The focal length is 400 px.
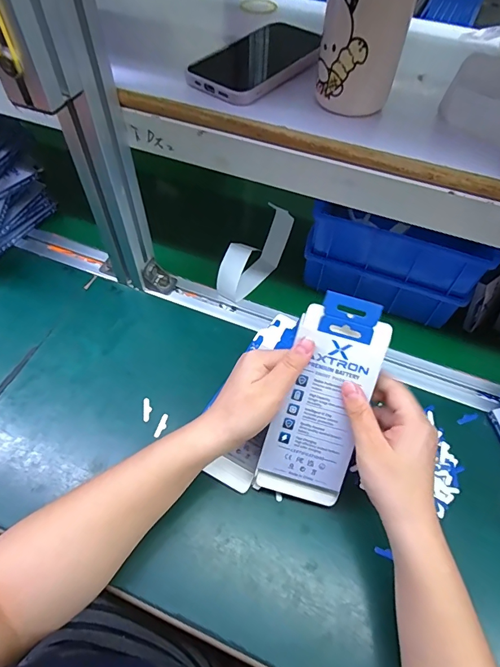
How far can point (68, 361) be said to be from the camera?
467 millimetres

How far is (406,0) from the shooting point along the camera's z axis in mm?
286

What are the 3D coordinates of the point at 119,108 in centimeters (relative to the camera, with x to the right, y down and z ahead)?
(-12.0, -20.7, 37.0)

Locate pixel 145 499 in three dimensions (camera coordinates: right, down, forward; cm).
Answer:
(-8.4, 13.4, 32.4)

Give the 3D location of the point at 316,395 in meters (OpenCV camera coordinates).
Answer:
(0.058, 0.054, 0.355)

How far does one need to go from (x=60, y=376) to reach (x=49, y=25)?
0.33 meters

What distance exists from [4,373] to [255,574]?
1.132 ft

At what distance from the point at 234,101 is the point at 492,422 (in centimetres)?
41.3

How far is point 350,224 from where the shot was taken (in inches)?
17.85

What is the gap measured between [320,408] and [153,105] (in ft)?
1.01

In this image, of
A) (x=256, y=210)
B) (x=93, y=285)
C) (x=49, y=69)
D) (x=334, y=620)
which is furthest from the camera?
(x=256, y=210)

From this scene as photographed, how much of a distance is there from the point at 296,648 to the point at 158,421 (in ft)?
0.78

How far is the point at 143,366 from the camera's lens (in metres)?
0.47

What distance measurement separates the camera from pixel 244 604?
13.71 inches

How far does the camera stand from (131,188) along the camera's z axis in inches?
17.09

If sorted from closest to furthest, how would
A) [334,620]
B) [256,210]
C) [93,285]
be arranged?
[334,620] → [93,285] → [256,210]

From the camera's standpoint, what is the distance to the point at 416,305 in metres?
0.48

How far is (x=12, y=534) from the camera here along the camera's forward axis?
1.059ft

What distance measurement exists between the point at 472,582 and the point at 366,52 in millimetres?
453

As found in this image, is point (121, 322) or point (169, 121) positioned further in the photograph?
point (121, 322)

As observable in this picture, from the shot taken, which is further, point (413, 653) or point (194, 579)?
point (194, 579)

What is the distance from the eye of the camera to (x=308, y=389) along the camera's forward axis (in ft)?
1.16

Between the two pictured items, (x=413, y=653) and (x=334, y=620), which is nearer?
(x=413, y=653)
